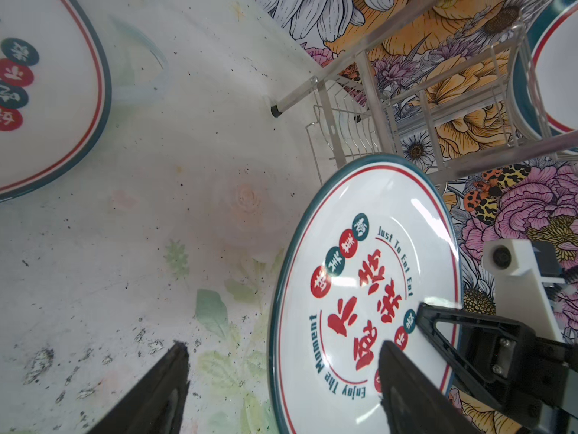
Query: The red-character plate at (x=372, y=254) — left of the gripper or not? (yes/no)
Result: No.
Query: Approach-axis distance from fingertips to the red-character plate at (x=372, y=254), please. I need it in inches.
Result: 3.4 inches.
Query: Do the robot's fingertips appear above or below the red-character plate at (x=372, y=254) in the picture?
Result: Below.
